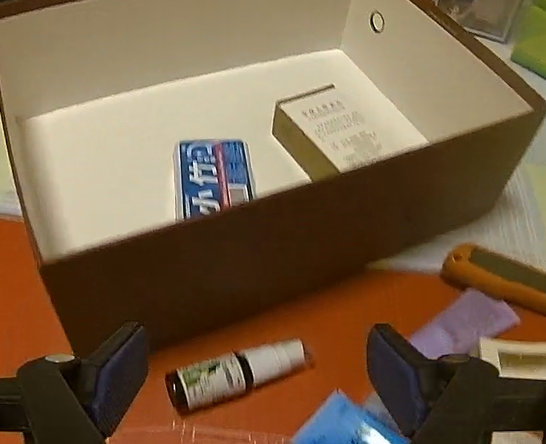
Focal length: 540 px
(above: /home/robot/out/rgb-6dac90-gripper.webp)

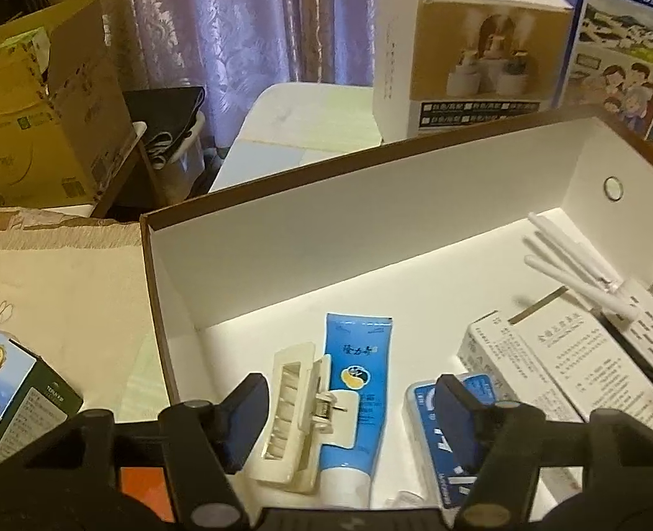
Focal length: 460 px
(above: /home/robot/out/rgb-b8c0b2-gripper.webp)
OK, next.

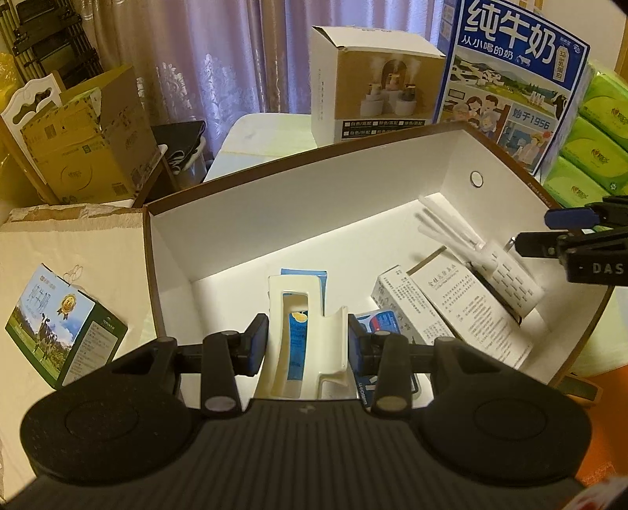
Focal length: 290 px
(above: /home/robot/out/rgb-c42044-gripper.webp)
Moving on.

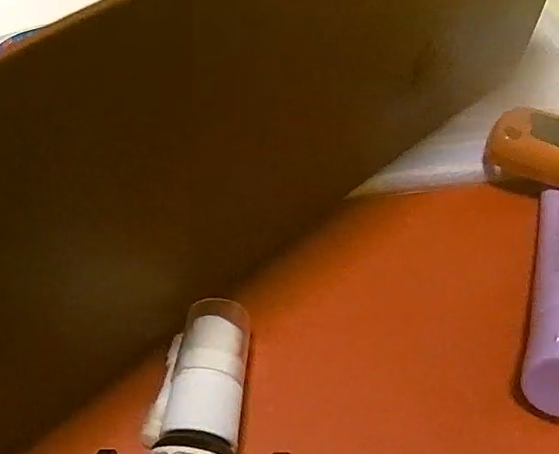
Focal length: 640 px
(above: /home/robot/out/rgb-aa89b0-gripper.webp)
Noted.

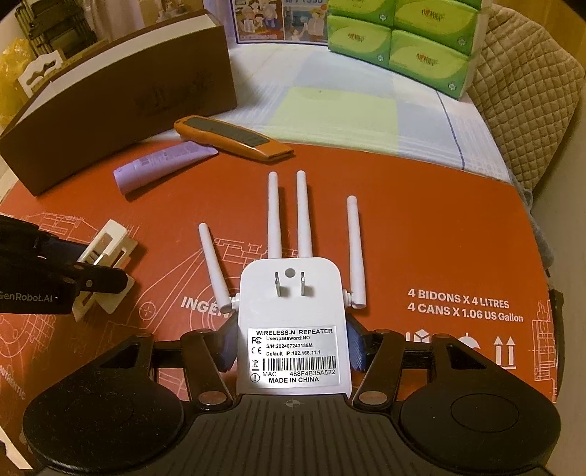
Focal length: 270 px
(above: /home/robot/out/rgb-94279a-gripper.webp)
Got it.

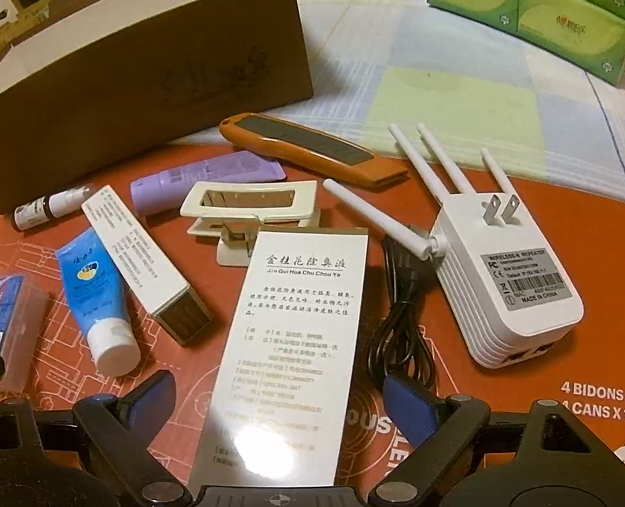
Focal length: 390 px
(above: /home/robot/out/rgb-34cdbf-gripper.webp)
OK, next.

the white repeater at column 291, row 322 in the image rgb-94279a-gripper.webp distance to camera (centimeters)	12.3
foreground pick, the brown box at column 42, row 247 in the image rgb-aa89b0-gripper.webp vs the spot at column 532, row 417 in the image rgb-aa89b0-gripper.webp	brown box at column 42, row 247 in the image rgb-aa89b0-gripper.webp
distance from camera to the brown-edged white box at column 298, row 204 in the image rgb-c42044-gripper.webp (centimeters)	27.0
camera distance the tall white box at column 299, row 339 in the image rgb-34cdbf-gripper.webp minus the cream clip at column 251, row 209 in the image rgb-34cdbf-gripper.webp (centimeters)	-6.3
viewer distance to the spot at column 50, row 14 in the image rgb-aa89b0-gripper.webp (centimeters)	27.9
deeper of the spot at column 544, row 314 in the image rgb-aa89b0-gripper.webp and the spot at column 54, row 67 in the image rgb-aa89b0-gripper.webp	spot at column 544, row 314 in the image rgb-aa89b0-gripper.webp
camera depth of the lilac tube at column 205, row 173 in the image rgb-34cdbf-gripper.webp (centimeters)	27.3
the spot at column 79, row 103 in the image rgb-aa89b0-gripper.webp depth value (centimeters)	9.7
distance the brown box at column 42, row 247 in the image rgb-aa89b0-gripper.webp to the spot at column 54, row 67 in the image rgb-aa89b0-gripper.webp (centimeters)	3.9
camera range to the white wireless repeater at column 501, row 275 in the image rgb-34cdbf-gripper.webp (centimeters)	17.0
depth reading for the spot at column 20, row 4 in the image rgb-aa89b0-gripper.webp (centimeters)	28.3
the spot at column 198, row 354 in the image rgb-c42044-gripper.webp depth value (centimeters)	9.1
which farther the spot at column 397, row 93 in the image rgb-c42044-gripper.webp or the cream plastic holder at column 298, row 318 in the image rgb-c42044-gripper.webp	spot at column 397, row 93 in the image rgb-c42044-gripper.webp
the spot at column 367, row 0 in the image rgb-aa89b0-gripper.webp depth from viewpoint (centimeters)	14.5
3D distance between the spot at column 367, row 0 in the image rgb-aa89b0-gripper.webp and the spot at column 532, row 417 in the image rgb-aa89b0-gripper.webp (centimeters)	13.4
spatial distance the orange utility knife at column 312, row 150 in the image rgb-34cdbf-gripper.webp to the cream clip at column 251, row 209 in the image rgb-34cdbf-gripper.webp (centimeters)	7.0
